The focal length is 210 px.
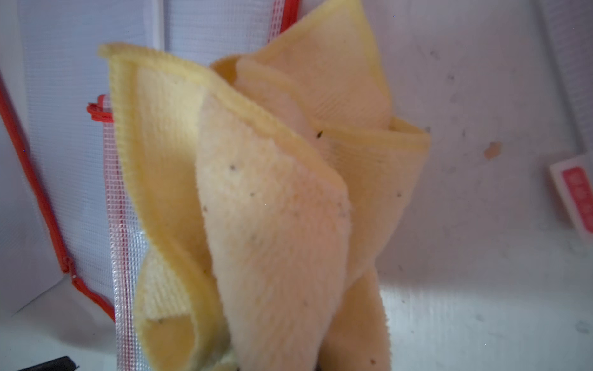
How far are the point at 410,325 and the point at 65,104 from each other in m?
0.306

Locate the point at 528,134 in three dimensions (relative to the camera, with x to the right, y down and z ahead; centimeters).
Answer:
(10.2, -2.1, 9.8)

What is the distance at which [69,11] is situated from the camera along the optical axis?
6.61 inches

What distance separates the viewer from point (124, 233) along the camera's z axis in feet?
0.554

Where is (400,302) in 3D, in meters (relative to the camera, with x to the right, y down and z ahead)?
(0.057, 0.060, 0.120)

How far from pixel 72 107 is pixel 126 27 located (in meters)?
0.087

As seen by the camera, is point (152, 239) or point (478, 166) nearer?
point (152, 239)

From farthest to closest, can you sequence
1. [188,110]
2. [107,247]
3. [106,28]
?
[107,247]
[106,28]
[188,110]

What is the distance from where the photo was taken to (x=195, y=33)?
137 mm

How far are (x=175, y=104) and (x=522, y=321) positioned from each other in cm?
17.0

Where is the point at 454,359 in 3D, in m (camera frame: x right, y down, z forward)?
(0.082, 0.085, 0.115)

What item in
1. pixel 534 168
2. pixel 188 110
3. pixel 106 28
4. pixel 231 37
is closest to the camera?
pixel 188 110

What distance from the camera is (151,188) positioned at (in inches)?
2.60

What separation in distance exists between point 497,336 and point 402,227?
65 millimetres

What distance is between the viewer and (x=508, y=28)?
0.317 ft

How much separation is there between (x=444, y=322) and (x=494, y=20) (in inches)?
5.33

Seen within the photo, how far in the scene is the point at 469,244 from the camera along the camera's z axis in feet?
0.356

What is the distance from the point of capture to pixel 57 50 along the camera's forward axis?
0.176m

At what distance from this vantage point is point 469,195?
0.349ft

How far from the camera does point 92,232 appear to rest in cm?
18.5

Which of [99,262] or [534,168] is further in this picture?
[99,262]

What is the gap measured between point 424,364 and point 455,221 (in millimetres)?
75

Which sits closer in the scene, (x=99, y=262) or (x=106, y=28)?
(x=106, y=28)
